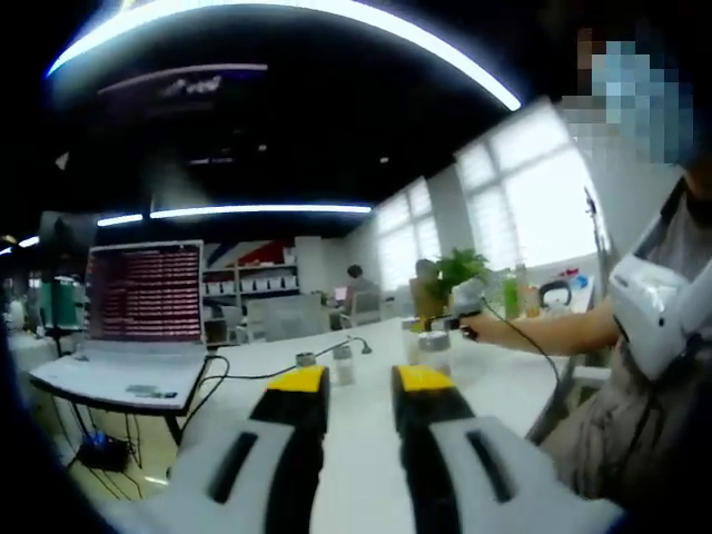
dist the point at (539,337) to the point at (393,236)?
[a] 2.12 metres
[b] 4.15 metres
b
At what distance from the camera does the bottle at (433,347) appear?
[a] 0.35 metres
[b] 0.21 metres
a
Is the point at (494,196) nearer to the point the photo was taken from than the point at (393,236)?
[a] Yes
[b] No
a
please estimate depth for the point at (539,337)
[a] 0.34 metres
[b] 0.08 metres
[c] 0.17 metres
a
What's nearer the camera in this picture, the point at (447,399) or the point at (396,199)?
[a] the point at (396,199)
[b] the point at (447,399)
b
